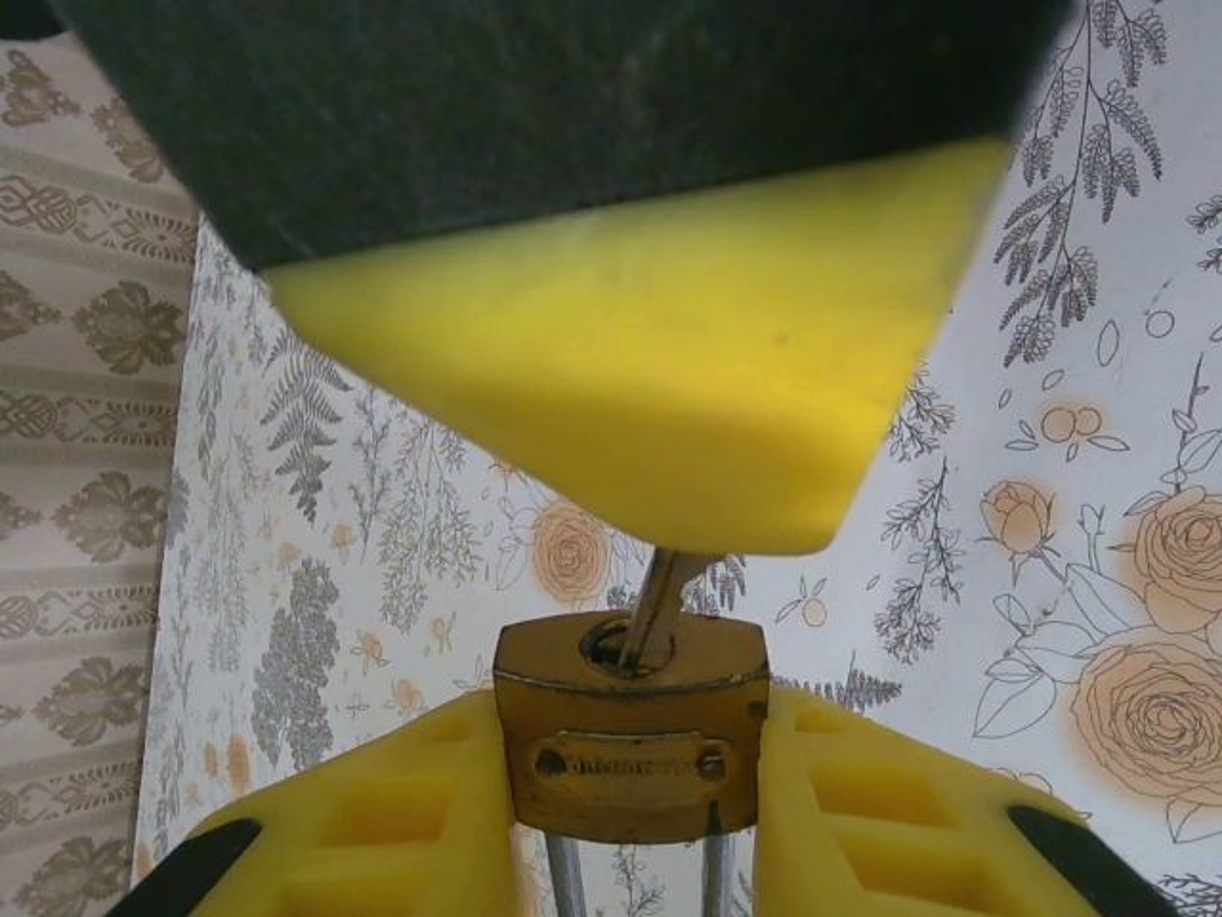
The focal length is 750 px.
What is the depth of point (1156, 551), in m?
0.179
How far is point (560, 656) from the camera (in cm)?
8.1
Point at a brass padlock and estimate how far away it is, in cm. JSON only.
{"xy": [617, 755], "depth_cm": 7.8}
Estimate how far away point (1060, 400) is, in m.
0.193
